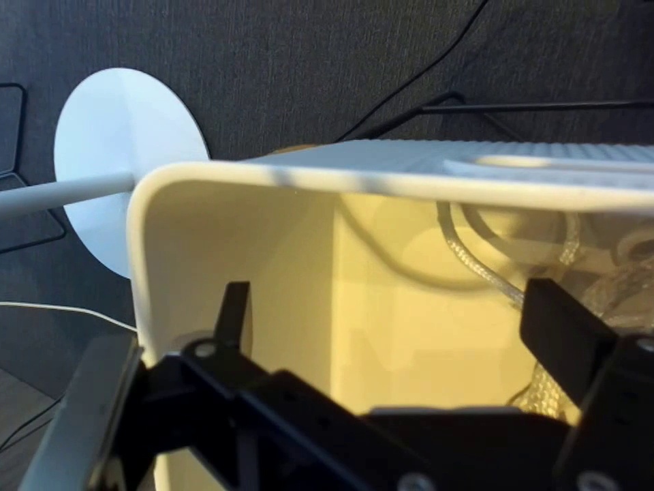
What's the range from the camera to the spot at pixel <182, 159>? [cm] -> It's 121.7 centimetres away.
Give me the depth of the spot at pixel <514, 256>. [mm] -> The camera is 248 millimetres from the spot at pixel <514, 256>.
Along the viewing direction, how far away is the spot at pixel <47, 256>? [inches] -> The spot at pixel <47, 256> sits about 61.2 inches away.
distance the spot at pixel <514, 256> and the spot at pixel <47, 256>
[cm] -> About 163.9 centimetres apart.
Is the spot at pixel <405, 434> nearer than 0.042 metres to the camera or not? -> nope
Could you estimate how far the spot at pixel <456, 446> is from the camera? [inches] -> 3.5 inches from the camera.
